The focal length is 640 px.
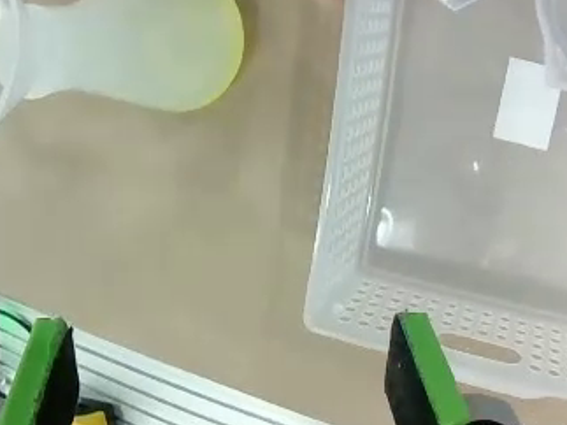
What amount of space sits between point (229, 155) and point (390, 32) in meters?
0.15

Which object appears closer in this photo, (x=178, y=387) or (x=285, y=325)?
(x=285, y=325)

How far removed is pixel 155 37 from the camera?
1.159 ft

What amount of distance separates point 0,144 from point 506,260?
440 mm

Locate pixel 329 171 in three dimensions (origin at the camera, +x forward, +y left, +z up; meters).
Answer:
(0.349, -0.025, 0.023)

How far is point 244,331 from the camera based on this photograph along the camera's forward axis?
49.6 centimetres

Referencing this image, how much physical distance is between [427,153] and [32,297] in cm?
39.9

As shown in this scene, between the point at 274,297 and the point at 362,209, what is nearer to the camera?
the point at 362,209

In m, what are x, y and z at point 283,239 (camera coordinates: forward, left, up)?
(0.461, 0.000, -0.020)

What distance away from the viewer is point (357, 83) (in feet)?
1.13

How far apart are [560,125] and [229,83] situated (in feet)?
0.73

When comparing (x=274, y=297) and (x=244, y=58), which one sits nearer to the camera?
(x=244, y=58)

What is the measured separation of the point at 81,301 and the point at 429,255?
1.037ft

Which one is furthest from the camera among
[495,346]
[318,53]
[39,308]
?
[39,308]

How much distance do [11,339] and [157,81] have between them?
0.60m

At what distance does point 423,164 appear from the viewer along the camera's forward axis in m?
0.41

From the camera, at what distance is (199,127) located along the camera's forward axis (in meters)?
0.46

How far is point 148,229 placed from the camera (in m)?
0.50

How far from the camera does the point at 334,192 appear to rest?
356mm

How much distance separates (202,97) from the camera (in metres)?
0.42

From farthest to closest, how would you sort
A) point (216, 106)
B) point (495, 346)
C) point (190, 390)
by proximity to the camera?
point (190, 390), point (216, 106), point (495, 346)

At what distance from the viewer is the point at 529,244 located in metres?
0.40

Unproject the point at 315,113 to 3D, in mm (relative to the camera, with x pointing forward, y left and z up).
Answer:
(425, -22, 67)
